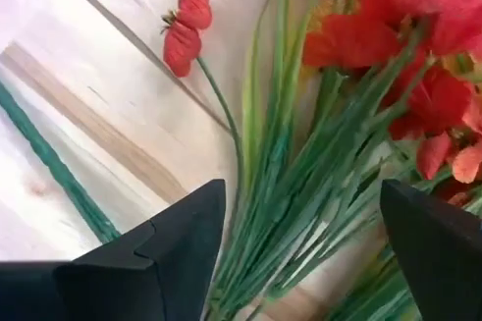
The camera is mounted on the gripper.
Operator: length the red-orange flower at (355, 41) please
Robot: 0.037 m.
Operator: gripper aperture needed for the red-orange flower at (355, 41)?
Robot: 0.020 m.
Operator: What depth does the camera see the red-orange flower at (355, 41) at?
Robot: 0.121 m.
